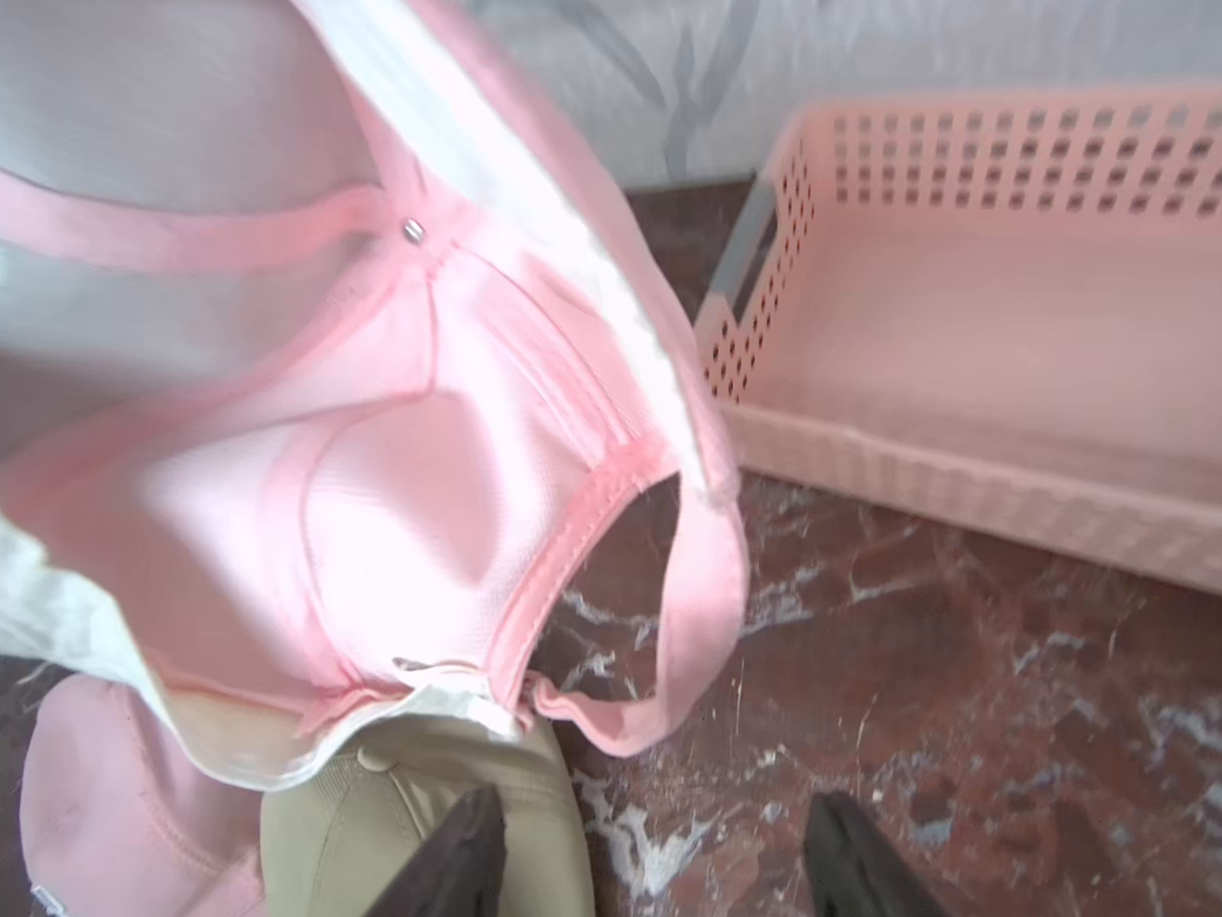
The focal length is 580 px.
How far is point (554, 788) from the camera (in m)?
0.27
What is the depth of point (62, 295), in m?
0.13
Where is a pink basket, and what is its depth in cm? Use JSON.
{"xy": [1109, 324], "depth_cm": 31.9}
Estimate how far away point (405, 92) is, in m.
0.10
